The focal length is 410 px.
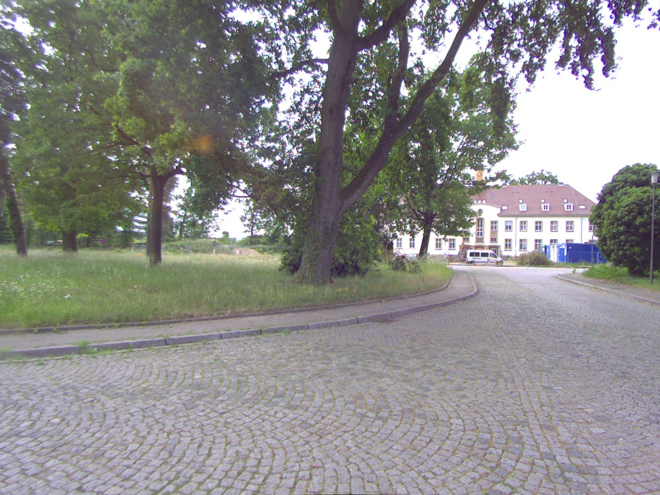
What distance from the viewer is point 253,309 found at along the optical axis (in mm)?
9782

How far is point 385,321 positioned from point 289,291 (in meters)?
3.51

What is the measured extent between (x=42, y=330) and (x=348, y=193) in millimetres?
10114

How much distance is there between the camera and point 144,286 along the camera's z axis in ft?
40.4

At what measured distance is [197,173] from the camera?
28.5 feet

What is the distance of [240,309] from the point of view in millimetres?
9702

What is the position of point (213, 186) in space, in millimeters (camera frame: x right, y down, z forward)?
(-2787, -1402, 9847)

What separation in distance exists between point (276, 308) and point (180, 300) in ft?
7.69

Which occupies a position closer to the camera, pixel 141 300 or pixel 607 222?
pixel 141 300

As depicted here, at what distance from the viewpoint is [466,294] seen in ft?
49.2

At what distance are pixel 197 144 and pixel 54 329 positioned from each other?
4261 mm

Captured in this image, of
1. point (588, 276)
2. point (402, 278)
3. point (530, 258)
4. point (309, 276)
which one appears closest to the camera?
point (309, 276)

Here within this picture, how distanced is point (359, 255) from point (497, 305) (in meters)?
7.45

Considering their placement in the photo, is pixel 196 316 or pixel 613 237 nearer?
pixel 196 316

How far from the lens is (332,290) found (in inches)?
482

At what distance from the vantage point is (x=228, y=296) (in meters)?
10.4

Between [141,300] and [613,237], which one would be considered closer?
[141,300]

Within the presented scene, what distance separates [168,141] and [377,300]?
7.14 meters

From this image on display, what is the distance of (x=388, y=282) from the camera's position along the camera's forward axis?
1541 centimetres

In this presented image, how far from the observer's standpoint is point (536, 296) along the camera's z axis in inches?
565

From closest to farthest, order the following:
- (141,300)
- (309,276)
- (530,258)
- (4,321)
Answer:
(4,321) < (141,300) < (309,276) < (530,258)

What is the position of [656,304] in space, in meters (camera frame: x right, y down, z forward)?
(10.68, 1.80, 12.82)

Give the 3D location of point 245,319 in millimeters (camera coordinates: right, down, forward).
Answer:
(-1836, 1516, 8966)
